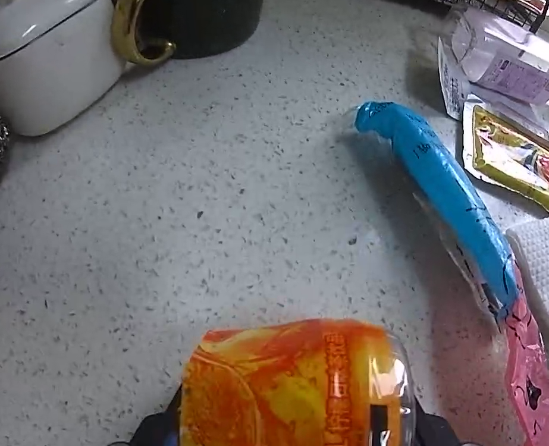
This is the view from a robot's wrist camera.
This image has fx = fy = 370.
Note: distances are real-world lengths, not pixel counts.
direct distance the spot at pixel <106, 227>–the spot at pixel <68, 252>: 21 mm.
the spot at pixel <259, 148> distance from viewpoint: 179 mm.
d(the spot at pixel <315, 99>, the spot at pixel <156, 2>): 108 mm.
